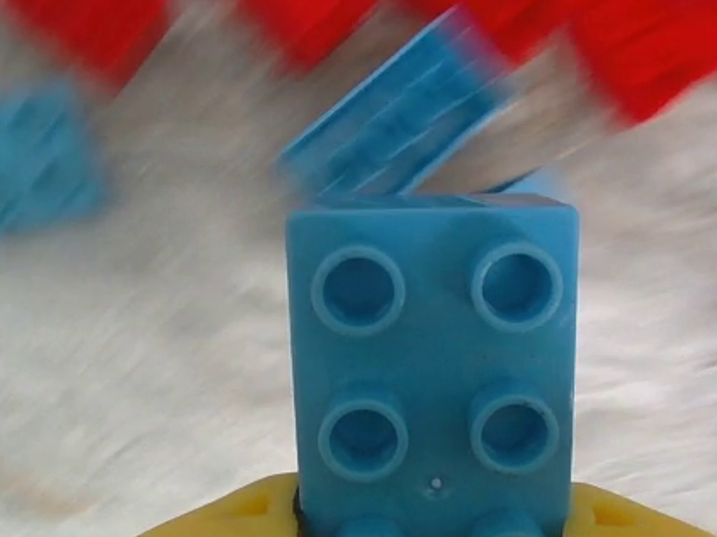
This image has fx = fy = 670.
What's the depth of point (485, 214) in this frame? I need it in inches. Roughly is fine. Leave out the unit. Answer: 3
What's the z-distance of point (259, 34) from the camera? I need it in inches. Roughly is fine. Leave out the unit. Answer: 8
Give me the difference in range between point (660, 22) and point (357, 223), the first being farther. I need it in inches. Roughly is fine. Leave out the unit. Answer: 5
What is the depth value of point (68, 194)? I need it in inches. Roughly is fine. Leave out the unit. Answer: 7
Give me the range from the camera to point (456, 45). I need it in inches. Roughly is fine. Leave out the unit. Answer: 7
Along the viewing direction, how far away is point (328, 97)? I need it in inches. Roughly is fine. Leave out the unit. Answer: 8
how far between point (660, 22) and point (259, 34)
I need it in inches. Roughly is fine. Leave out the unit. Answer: 5
